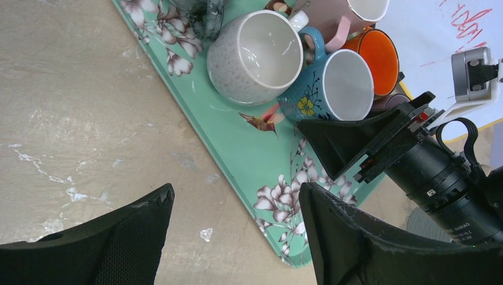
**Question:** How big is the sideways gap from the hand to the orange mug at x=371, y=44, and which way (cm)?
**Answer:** 17 cm right

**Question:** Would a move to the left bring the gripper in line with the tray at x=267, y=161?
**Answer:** no

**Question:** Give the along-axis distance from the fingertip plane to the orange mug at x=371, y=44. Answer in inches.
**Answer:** around 10 in

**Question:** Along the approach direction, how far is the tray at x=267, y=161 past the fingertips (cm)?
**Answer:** around 14 cm

